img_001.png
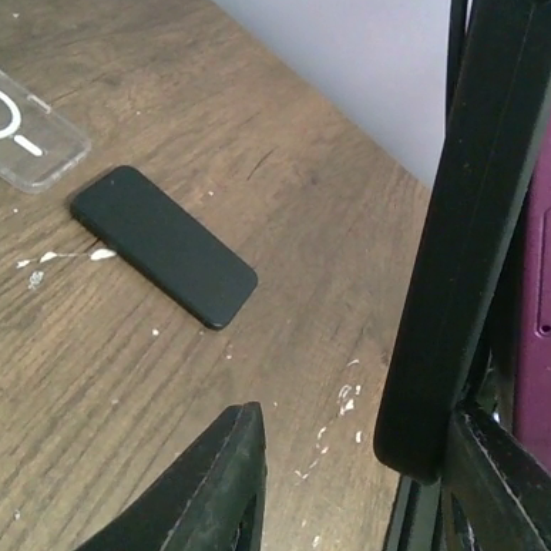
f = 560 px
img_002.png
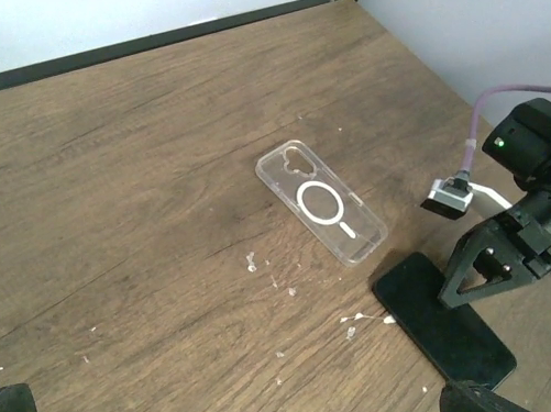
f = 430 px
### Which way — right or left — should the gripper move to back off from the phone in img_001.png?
right

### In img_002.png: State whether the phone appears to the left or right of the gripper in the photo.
right

